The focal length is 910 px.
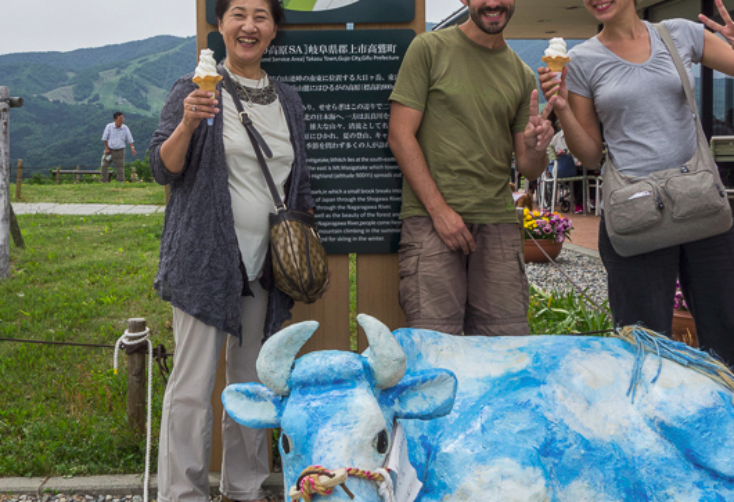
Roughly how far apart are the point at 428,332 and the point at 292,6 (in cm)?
186

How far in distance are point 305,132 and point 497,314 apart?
1203 millimetres

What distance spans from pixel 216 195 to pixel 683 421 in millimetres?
1896

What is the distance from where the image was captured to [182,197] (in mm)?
3644

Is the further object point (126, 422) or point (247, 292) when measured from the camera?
point (126, 422)

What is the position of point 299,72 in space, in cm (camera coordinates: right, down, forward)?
(-30, -81, 420)

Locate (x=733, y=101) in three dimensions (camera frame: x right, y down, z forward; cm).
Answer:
(605, -248, 1478)

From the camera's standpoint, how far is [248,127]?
363cm

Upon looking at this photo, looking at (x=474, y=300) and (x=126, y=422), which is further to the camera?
(x=126, y=422)

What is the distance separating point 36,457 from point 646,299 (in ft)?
10.1

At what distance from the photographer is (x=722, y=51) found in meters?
3.64

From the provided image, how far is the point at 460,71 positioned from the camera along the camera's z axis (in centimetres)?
375

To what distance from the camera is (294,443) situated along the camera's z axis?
7.72 ft

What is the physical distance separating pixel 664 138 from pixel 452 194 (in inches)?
34.3

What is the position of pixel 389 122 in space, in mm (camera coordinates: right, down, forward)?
(100, -552, 3934)

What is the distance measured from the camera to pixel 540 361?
297 cm

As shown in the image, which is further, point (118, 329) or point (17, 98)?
point (17, 98)

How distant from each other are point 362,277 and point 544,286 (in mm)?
4930

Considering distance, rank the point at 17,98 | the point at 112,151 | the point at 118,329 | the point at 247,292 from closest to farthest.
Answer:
the point at 247,292 < the point at 118,329 < the point at 17,98 < the point at 112,151

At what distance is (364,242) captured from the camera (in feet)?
14.1

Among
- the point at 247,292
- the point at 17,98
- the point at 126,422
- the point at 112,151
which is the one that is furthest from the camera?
the point at 112,151

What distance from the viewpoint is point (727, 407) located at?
9.65 feet

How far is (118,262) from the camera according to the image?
10591 millimetres
